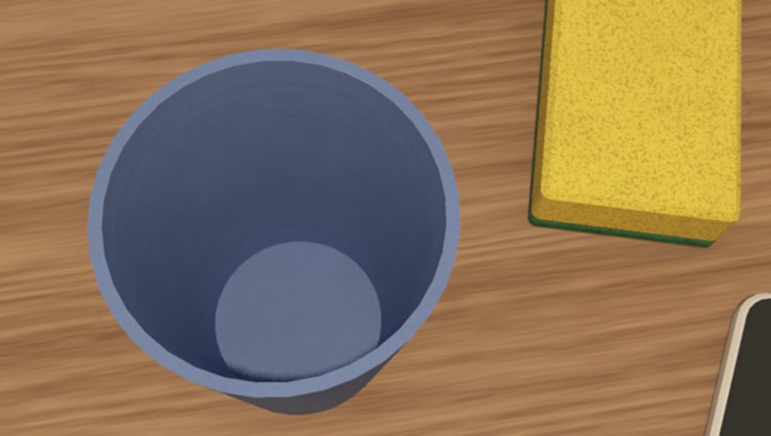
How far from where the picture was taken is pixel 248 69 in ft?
0.766

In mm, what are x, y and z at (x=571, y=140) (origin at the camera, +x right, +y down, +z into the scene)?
(56, -23, 304)

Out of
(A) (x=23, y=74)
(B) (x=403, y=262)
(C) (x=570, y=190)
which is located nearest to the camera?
(B) (x=403, y=262)

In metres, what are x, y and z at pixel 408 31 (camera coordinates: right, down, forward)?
(0.008, -0.064, 0.347)

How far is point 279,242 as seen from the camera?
0.314 metres

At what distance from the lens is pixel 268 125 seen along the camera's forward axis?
25.6cm

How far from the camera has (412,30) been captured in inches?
13.67

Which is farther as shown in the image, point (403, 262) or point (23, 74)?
point (23, 74)

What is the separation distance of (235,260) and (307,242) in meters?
0.024

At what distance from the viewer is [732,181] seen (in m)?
0.301

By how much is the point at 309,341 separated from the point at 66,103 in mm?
115

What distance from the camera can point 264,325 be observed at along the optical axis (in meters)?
0.306

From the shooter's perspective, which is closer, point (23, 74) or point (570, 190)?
point (570, 190)

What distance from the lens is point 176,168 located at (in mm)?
249

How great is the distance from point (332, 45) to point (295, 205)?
2.94 inches

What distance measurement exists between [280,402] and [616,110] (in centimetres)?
14.4

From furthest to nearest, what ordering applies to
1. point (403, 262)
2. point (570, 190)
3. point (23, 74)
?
point (23, 74) > point (570, 190) > point (403, 262)

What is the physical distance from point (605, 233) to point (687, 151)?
3.7cm

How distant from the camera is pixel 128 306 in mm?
215

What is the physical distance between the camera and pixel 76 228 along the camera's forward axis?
319 mm

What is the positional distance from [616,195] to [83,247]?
0.540 ft

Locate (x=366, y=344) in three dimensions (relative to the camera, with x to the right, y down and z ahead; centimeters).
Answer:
(-0.6, 3.8, 30.5)
